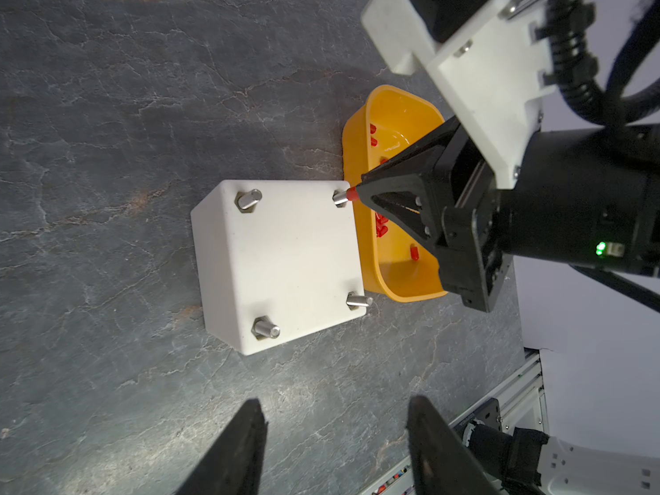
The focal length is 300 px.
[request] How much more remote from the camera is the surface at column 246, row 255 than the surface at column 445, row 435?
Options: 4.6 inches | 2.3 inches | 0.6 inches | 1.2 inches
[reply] 4.6 inches
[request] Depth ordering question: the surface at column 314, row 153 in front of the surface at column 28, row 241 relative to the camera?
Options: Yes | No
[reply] No
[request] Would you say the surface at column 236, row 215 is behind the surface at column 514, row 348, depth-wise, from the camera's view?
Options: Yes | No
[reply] No
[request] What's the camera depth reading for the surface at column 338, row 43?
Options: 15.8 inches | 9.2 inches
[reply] 15.8 inches
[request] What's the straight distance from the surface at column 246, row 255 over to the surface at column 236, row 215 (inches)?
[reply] 1.0 inches
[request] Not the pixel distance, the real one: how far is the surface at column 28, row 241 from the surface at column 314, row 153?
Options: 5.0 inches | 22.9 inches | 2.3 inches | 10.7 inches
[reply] 10.7 inches
